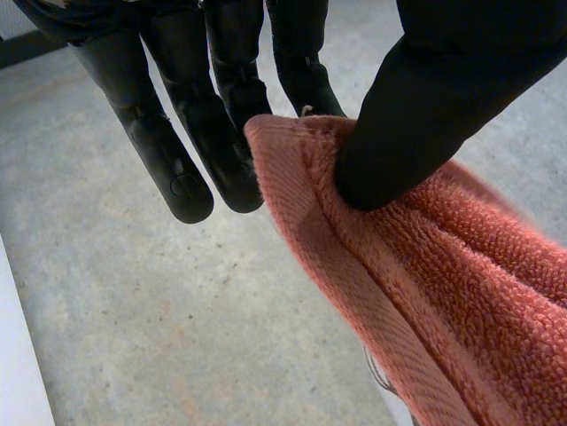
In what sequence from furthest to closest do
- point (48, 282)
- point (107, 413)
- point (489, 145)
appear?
point (489, 145) → point (48, 282) → point (107, 413)

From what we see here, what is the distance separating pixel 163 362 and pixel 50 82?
921 millimetres

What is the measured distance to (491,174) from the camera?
907mm

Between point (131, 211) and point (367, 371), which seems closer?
point (367, 371)

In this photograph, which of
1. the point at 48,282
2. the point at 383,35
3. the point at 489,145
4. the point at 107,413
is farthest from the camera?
the point at 383,35

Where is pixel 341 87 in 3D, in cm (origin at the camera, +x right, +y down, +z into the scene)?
(17.4, -39.2, 105.8)

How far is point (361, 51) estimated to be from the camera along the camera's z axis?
3.707 ft

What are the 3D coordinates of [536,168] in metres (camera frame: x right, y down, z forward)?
(0.671, -0.127, 0.918)

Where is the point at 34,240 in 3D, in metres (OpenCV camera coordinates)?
(-0.589, 0.059, 0.814)

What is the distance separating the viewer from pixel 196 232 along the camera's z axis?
82.7 cm

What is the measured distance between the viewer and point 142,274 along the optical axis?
77.7cm

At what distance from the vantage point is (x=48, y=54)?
44.19 inches

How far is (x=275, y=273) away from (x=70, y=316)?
44.5cm

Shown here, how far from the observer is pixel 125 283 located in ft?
2.52

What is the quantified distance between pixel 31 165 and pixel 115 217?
30.2 cm

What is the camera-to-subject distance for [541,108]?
3.345ft

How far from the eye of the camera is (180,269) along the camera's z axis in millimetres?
783

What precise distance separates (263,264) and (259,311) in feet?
0.35

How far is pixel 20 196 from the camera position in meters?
0.87

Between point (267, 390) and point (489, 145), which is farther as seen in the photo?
point (489, 145)

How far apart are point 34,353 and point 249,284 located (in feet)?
1.48

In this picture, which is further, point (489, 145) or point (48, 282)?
point (489, 145)

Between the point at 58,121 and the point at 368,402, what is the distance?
3.507 feet
